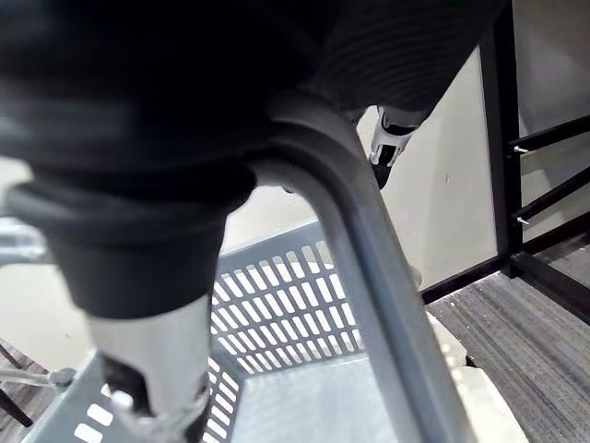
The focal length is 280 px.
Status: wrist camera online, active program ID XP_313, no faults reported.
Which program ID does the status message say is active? The active program ID is XP_313.
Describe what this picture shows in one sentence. A close-up view from a robot's wrist shows dark, blurry robot parts with silvery ends above a grey plastic basket with slotted sides, with a black metal frame and a grey streaked floor to the right.
Is it more than 14 cm from the camera to the grey handle bar seen at column 370, row 278? No.
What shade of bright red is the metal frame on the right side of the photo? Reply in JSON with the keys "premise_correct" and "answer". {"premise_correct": false, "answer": "The metal frame on the right is black, not bright red."}
At what distance from the camera does pixel column 482, row 90 appear? 53.6 cm.
how far away is pixel column 482, row 90 from the grey handle bar seen at column 370, row 278 66.1 cm.
